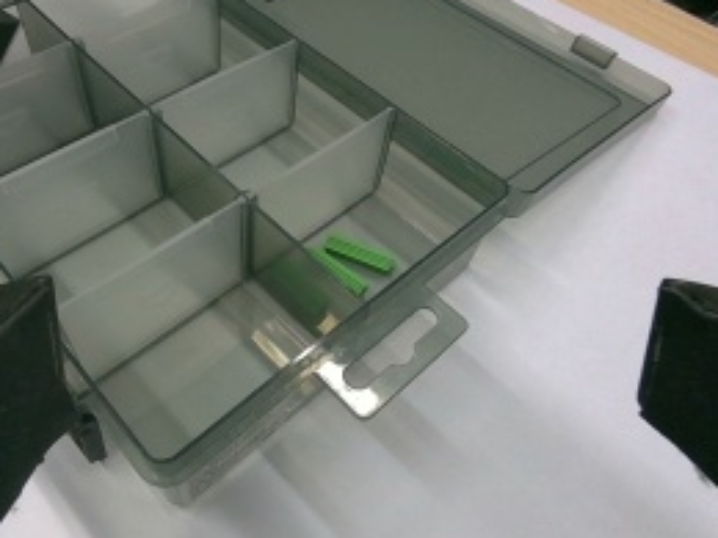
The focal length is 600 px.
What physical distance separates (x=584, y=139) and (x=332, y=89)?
115 mm

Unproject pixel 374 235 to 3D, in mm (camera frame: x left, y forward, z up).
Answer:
(-5, 222, 12)

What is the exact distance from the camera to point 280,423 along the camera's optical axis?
0.552ft

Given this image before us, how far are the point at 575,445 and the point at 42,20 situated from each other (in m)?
0.234

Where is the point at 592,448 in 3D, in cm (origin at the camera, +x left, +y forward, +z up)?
(-6.9, 18.7, -5.4)

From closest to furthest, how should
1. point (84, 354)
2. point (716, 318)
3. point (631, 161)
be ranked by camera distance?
point (716, 318) → point (84, 354) → point (631, 161)

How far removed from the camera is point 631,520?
176 mm

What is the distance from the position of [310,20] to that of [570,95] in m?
0.127

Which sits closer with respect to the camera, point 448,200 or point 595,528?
point 595,528

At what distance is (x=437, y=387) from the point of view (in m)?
0.190

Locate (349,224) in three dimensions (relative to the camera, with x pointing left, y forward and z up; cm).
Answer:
(0.4, 22.3, 1.6)

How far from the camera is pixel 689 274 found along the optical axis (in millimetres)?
232

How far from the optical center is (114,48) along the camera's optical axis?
0.710 feet

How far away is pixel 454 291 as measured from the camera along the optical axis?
0.700ft

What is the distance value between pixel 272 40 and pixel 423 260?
0.384 feet

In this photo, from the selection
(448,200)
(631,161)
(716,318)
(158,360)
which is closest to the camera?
(716,318)

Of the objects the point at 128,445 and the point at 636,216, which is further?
the point at 636,216

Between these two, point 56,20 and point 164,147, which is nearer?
point 164,147

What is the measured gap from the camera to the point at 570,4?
0.385m

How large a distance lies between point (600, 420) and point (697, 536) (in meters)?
0.038

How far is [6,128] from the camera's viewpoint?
0.664ft

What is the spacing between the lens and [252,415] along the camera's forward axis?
13.7cm

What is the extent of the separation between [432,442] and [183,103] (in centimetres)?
13.4
